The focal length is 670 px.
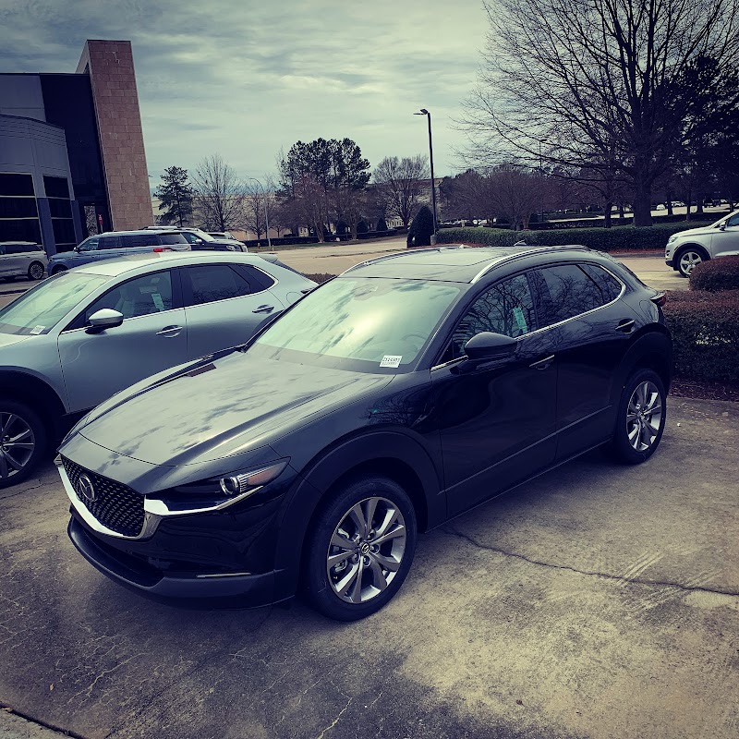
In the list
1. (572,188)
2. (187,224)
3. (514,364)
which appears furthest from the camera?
(187,224)

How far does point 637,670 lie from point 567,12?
28.5m

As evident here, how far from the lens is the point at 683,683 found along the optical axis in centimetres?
280

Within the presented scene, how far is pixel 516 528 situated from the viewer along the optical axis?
425 centimetres

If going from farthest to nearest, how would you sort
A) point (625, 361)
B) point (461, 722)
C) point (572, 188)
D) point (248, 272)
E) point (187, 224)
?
point (187, 224)
point (572, 188)
point (248, 272)
point (625, 361)
point (461, 722)

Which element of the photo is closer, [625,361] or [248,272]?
[625,361]

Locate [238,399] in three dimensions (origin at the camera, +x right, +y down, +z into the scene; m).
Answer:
(-0.69, 0.16, 3.52)

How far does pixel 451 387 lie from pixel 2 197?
39.6m

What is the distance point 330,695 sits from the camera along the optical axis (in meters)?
2.85

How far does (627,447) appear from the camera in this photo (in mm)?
4977

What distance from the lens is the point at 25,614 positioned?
3.57 meters

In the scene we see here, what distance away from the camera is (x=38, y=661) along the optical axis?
3.18m

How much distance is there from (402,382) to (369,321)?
702 mm

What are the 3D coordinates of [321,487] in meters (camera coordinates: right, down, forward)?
(-0.22, 0.53, 3.04)

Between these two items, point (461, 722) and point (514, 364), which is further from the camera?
point (514, 364)

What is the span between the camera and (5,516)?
15.8ft

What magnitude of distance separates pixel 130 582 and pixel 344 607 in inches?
39.5

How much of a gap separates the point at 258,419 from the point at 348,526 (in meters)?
0.68

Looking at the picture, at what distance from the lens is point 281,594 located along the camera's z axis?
3004mm

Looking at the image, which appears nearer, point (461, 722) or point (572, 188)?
point (461, 722)

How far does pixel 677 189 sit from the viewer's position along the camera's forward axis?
4147cm

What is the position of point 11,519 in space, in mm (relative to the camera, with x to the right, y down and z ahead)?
(-2546, 1068, 4758)

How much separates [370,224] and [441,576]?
76379 mm
